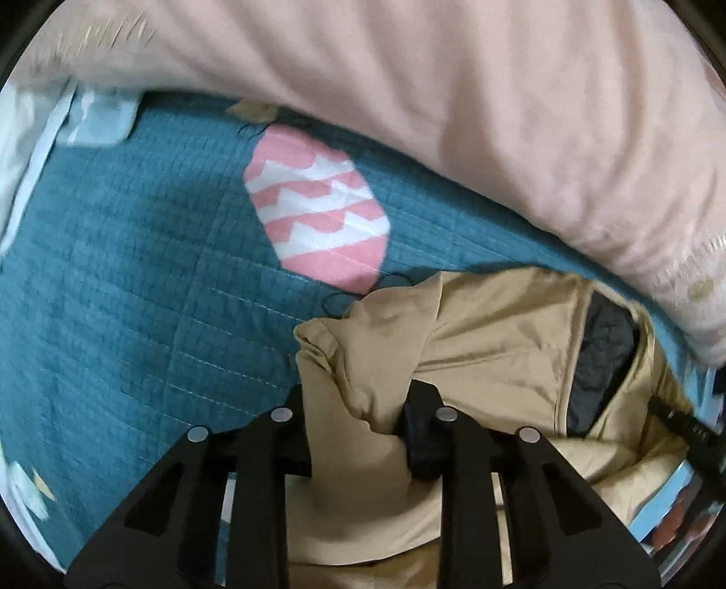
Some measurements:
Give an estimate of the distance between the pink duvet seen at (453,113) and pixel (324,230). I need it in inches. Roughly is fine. Around 3 inches.
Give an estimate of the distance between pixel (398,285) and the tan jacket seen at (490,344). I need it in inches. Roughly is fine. Around 2 inches.
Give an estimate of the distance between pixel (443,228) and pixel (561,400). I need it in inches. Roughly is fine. Around 5 inches.
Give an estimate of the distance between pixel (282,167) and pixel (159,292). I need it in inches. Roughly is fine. Around 4 inches.
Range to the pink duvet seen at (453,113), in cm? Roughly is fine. Around 7 centimetres.
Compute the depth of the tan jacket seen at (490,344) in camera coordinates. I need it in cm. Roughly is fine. Around 13 centimetres.
